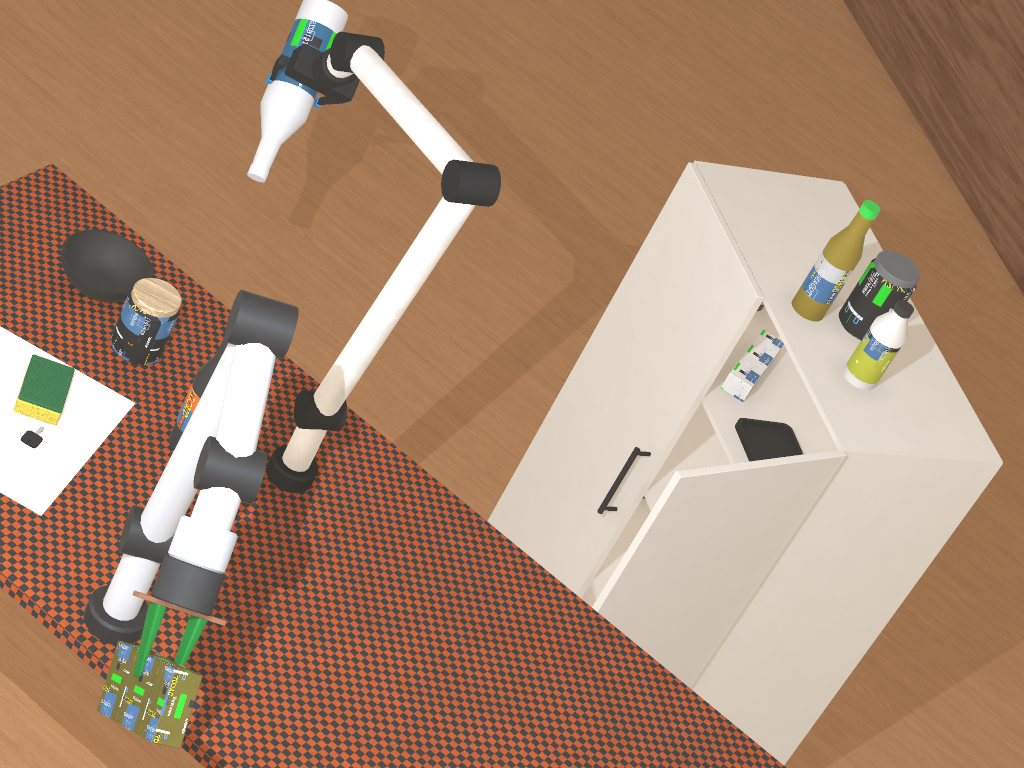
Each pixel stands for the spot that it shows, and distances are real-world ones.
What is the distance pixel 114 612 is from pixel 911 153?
12.635 ft

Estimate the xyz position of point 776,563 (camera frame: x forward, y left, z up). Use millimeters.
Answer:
(4189, -434, -295)

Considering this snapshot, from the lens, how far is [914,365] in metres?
4.284

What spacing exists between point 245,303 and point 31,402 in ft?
2.623

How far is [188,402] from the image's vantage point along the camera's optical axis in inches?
149.00

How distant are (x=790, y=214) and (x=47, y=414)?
4.665 ft

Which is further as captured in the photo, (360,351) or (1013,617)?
(1013,617)

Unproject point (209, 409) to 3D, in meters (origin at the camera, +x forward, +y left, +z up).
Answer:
(3.180, 0.377, -0.032)

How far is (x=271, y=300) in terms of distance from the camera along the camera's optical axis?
3.074m

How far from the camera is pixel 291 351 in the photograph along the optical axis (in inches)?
205.48

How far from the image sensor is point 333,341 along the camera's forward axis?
5297 mm

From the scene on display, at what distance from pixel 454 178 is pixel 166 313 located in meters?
0.674

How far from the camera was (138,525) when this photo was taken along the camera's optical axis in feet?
11.112

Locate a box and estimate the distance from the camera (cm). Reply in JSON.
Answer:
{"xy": [149, 696], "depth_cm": 302.8}

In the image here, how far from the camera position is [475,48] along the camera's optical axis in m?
6.362

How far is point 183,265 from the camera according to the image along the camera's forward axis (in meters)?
5.283

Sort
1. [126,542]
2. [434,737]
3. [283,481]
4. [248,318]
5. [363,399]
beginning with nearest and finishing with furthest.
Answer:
[248,318] < [126,542] < [434,737] < [283,481] < [363,399]

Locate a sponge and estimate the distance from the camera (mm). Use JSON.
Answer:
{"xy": [44, 390], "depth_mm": 3764}

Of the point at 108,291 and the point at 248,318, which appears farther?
the point at 108,291
